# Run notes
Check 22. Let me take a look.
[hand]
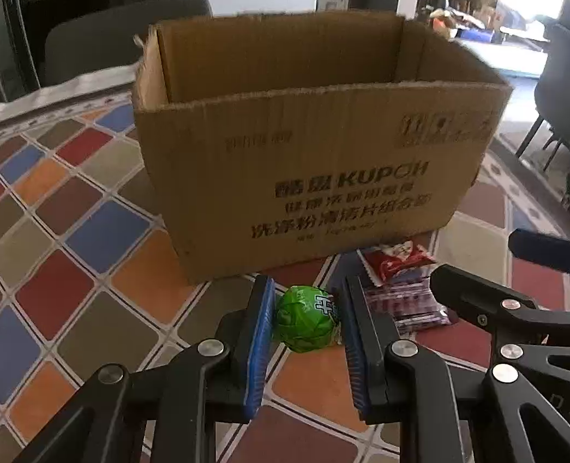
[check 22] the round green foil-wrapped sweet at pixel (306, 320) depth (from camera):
0.112 metres.
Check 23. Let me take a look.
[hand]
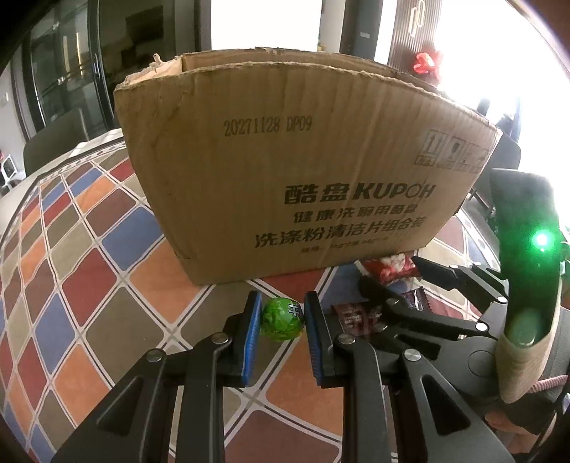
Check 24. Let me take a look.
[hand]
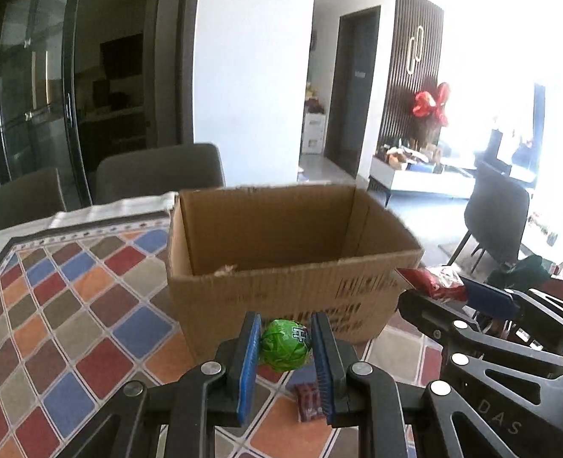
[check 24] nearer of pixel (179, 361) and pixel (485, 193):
Pixel (179, 361).
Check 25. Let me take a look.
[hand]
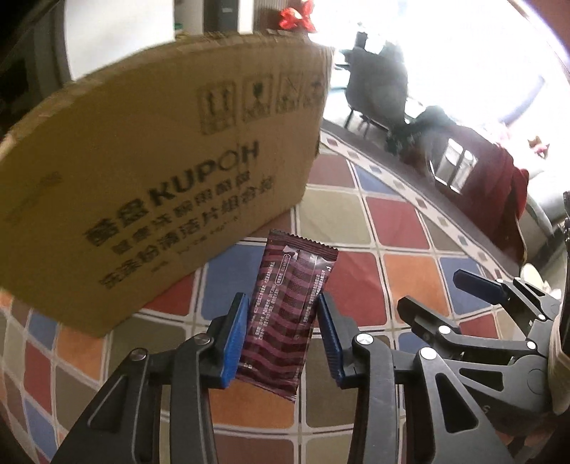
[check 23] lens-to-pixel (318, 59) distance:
0.152 metres.
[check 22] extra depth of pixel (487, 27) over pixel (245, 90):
1.559 metres.
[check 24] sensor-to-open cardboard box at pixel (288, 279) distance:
0.193 metres.
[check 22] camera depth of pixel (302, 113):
0.150 metres.
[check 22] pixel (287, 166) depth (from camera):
0.174 metres.
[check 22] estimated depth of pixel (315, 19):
0.240 metres.
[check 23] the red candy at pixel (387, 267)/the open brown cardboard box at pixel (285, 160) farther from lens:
The red candy.
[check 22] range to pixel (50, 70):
0.490 metres.
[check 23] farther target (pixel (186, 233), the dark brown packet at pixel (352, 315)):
The dark brown packet at pixel (352, 315).
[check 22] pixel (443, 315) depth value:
0.226 metres.
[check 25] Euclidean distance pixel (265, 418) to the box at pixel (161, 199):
0.145 metres.
